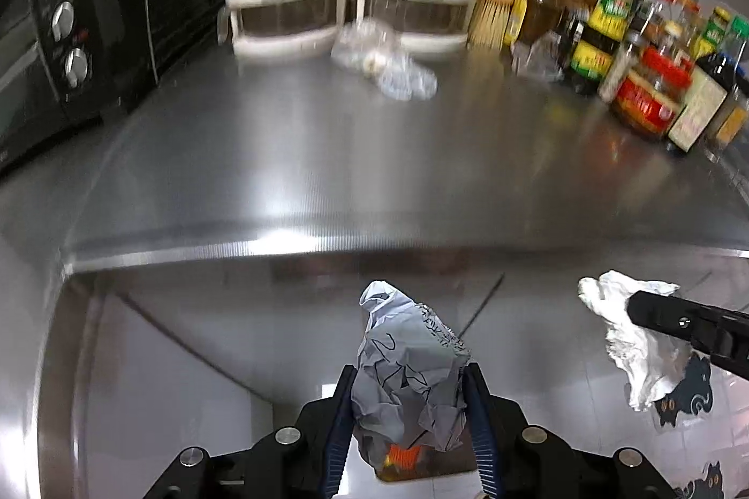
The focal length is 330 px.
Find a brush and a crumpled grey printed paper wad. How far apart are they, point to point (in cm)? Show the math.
Brush: pixel (492, 15), depth ≈ 31.8 cm
Crumpled grey printed paper wad: pixel (408, 369), depth ≈ 10.8 cm
Difference in the image plane ≈ 41.2 cm
Depth difference = 31.8 - 10.8 = 21.0 cm
Distance = sqrt(difference in the image plane^2 + depth difference^2) = sqrt(41.2^2 + 21.0^2) = 46.2 cm
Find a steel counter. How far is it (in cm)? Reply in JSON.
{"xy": [358, 171], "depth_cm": 20.1}
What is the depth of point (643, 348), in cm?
14.0
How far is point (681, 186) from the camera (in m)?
0.28
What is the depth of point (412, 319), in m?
0.11
